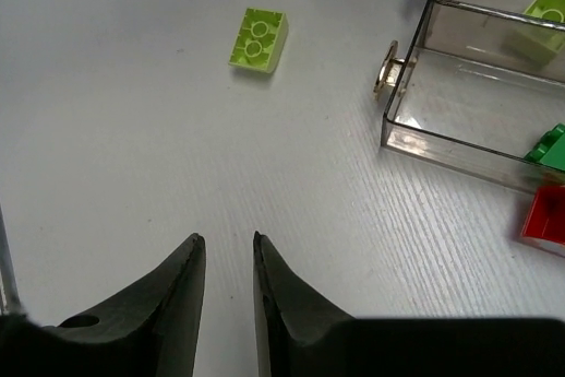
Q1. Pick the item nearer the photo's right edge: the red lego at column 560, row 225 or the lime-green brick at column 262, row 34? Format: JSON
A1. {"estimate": "the red lego"}

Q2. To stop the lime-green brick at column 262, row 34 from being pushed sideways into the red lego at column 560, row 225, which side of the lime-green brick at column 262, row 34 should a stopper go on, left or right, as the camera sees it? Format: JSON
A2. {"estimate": "right"}

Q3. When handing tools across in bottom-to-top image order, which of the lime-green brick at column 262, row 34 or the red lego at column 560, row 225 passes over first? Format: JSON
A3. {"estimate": "the red lego"}

